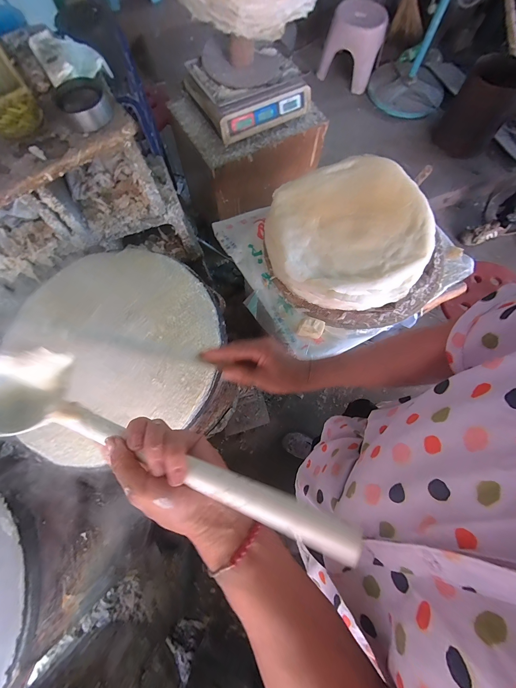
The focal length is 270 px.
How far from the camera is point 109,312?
0.458 metres

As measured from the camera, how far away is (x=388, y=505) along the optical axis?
9.19 inches

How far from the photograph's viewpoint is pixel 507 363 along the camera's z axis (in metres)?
0.200

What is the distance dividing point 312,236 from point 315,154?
0.632 meters

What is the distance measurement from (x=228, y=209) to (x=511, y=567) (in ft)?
3.739

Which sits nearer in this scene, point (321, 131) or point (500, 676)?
point (500, 676)

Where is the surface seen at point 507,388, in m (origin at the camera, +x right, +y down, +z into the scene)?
(0.178, 0.031, 0.193)

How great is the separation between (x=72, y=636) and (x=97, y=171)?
1115 millimetres

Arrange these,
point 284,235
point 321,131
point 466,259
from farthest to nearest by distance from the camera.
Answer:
point 321,131, point 466,259, point 284,235

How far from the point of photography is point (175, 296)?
0.488 meters

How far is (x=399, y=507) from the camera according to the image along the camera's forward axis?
0.736 ft

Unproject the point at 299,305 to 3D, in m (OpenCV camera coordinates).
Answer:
(0.100, -0.092, 0.649)

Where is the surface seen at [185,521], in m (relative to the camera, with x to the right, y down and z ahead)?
(-0.056, 0.136, 0.208)

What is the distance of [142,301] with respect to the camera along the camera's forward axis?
0.473 metres

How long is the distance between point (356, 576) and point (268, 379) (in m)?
0.215

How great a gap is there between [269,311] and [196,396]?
28.5 centimetres

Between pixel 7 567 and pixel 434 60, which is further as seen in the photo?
pixel 434 60

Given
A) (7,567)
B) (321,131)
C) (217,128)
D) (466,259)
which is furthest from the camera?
(321,131)

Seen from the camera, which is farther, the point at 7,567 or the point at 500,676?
the point at 7,567

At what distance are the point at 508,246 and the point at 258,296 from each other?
174.5 cm

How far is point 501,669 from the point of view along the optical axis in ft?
0.440

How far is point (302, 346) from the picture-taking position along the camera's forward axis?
61.8cm

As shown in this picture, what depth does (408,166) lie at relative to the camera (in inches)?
72.17
